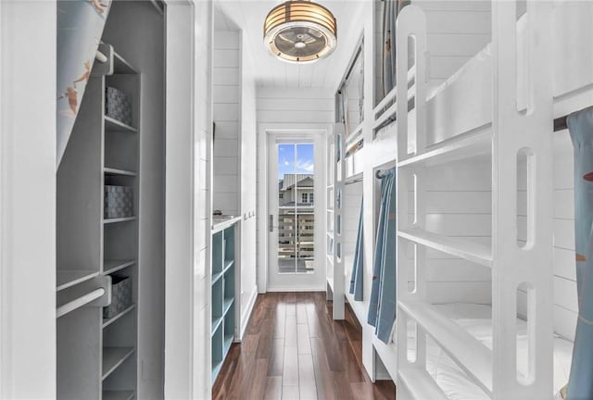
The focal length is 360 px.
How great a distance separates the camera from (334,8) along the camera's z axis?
276 centimetres

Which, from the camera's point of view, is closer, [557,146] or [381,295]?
[557,146]

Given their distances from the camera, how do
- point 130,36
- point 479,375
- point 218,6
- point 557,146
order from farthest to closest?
point 218,6, point 130,36, point 557,146, point 479,375

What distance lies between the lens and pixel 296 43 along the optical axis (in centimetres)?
234

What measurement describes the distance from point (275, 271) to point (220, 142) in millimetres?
2096

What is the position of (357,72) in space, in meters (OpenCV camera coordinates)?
(0.59, -1.24, 3.54)

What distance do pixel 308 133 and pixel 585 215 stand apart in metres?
4.12

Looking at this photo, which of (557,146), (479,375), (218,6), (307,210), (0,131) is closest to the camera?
(0,131)

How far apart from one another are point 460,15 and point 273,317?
116 inches

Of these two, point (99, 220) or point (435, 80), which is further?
point (435, 80)

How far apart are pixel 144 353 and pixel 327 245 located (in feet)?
10.2

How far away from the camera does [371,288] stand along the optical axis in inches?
87.2

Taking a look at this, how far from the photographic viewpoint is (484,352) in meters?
0.94

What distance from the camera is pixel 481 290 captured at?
2152mm

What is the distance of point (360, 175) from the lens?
119 inches

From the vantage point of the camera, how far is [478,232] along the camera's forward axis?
2086 millimetres

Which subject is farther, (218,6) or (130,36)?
(218,6)

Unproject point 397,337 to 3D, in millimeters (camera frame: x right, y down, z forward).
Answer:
(390, 529, 1398)

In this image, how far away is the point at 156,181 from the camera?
68.2 inches

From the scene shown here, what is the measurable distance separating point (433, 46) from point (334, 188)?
6.15ft

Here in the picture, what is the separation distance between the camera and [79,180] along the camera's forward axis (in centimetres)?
143

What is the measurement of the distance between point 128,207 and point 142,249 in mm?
206

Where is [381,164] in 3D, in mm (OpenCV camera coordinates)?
(490, -206, 2104)
